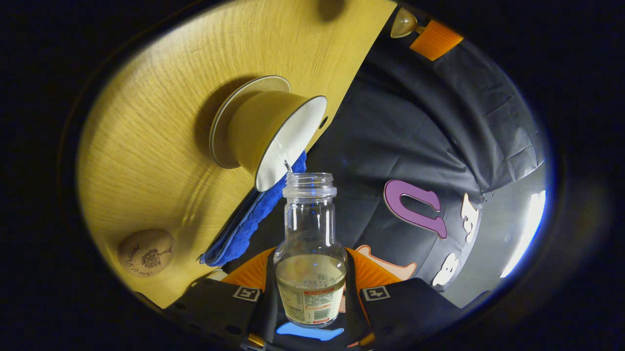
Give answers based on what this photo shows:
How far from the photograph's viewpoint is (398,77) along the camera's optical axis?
49.4cm

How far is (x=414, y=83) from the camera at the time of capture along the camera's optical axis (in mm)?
474

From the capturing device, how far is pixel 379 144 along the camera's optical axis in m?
0.695

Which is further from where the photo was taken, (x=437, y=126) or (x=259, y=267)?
(x=437, y=126)

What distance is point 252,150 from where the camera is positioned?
0.277ft

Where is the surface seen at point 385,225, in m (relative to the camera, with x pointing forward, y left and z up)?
(0.549, -0.288, -0.210)

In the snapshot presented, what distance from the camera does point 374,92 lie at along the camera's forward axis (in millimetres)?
654

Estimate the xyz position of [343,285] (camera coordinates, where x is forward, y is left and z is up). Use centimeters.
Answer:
(9.5, -2.3, -9.4)

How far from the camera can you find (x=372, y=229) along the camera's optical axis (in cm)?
54.2

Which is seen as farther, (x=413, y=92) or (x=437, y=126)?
(x=437, y=126)

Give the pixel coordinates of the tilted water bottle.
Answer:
(309, 254)

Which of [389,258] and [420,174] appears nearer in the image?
[389,258]

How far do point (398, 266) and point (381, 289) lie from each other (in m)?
0.634

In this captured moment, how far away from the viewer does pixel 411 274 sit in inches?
19.02

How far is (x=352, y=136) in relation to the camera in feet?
2.300

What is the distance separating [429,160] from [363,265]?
0.868 m

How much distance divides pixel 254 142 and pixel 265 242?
0.520 meters

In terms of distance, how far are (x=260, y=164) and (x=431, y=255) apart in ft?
2.861
